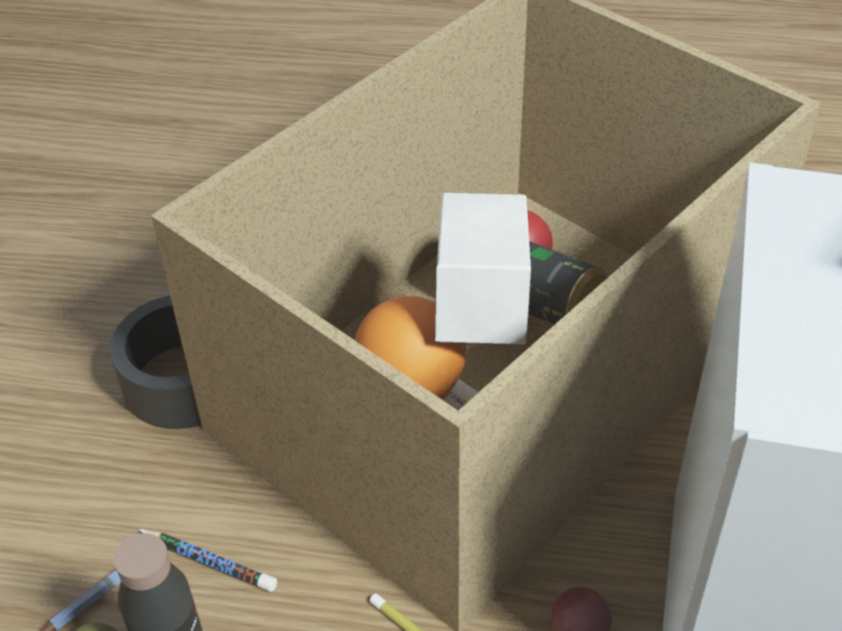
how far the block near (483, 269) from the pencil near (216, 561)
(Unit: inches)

roughly 11.2 inches

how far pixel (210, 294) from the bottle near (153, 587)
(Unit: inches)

roughly 7.4 inches

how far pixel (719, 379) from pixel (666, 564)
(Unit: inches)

roughly 9.4 inches

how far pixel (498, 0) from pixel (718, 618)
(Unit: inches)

roughly 20.1 inches

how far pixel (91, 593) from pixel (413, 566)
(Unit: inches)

roughly 8.7 inches

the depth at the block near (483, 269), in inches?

29.2 inches from the camera.

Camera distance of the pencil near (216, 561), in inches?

Its depth is about 33.0 inches.

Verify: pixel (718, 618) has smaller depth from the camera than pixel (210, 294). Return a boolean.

true

